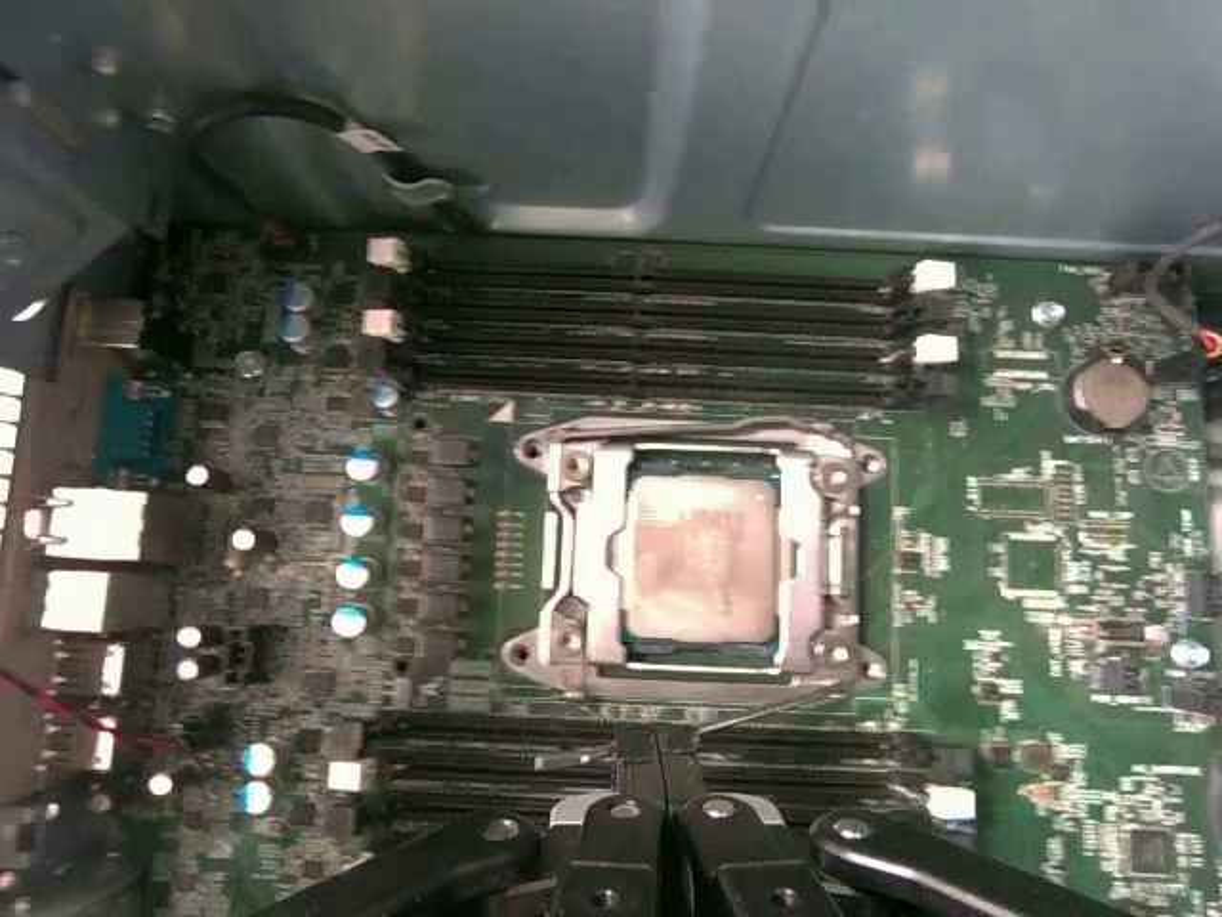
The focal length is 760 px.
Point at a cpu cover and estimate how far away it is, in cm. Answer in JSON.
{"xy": [575, 558], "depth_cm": 20.2}
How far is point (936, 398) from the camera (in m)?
0.214
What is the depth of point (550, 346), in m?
0.213
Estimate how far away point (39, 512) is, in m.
0.178
